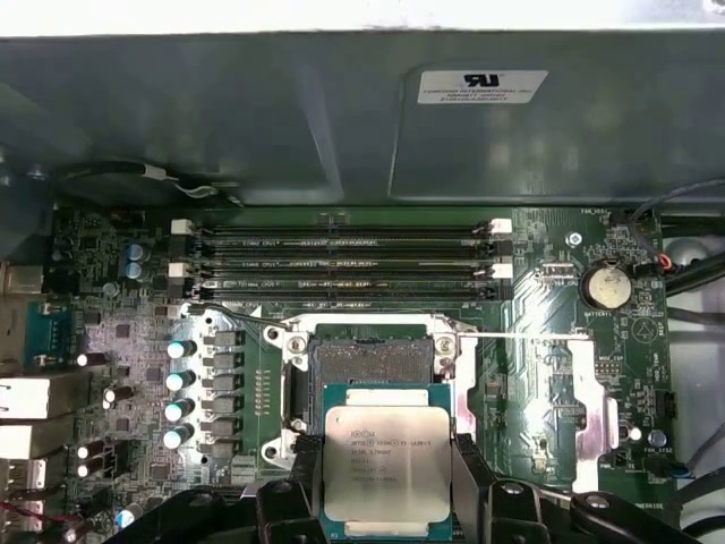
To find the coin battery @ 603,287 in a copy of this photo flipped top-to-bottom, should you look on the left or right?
right

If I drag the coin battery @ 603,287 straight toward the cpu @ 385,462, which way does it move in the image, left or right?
left

